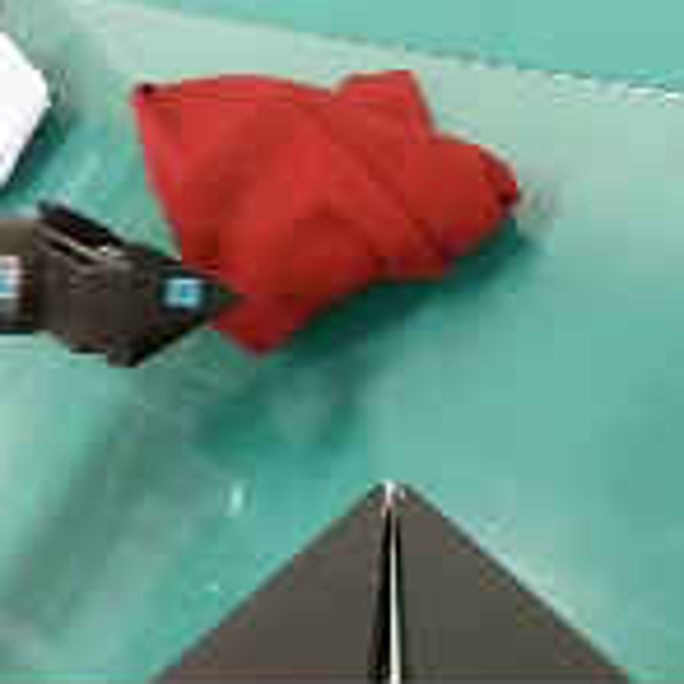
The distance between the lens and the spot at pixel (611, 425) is 52 cm.
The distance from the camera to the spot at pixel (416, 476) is 55 cm.
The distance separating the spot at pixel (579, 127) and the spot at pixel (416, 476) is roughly 22 cm.
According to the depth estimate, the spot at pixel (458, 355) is 57 cm from the camera.
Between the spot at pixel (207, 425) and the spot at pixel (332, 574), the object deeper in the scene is the spot at pixel (207, 425).
